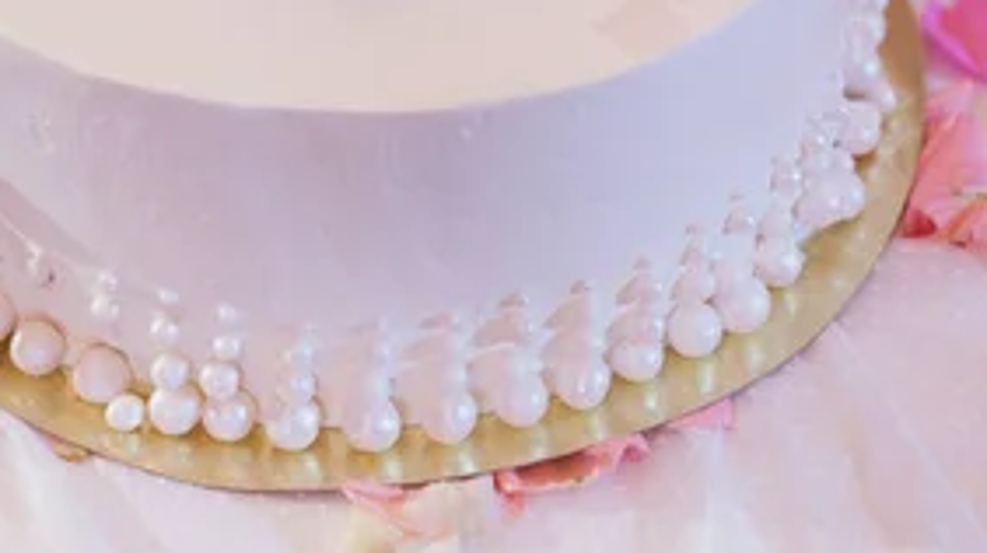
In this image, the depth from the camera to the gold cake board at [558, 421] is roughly 38.5 inches.
